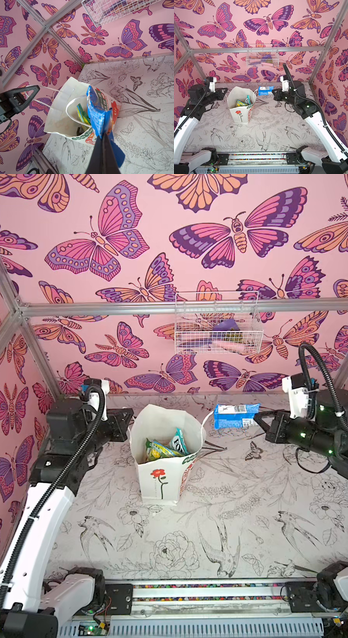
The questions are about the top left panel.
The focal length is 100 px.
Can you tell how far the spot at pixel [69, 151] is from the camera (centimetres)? About 58.2 cm.
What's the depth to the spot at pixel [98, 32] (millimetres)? About 597 mm.
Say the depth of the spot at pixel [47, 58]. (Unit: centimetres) About 78.3 cm.
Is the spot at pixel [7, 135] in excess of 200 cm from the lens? No.
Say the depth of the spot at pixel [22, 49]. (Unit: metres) About 0.683 m.
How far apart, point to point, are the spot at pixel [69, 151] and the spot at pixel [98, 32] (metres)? About 0.674 m.
